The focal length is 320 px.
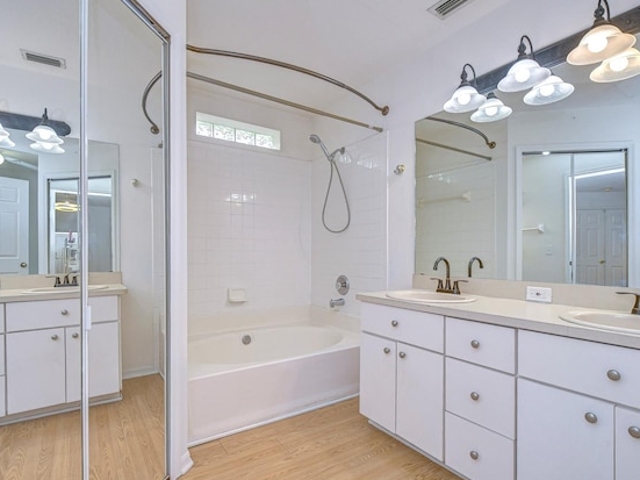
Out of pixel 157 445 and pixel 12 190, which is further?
pixel 157 445

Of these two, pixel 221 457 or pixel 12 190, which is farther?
pixel 221 457

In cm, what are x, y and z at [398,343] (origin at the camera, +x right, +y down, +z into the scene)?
(46, 60, 191)

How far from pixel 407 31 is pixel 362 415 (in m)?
2.70

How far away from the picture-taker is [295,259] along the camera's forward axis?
3.57 meters

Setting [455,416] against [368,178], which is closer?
[455,416]

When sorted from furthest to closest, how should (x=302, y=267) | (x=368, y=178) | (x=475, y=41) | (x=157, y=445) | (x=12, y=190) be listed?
(x=302, y=267)
(x=368, y=178)
(x=475, y=41)
(x=157, y=445)
(x=12, y=190)

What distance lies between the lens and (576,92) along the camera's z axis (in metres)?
1.72

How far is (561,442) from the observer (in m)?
1.25

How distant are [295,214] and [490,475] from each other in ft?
8.92

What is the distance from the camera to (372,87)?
2.92 meters

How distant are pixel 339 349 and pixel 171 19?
2.39m

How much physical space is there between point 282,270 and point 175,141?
80.0 inches

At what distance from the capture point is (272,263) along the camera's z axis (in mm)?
3422

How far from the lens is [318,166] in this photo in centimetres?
360

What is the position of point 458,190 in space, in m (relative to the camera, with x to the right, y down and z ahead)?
(0.99, -0.36, 2.36)

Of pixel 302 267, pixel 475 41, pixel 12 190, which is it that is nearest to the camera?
pixel 12 190

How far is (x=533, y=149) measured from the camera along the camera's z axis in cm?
192

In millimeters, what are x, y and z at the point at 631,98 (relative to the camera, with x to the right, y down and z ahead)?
(1485, -677, 1578)

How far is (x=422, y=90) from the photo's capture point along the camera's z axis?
2488 millimetres

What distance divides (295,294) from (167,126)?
2.29 m

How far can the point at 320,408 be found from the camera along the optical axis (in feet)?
7.93

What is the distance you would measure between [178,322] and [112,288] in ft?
1.21
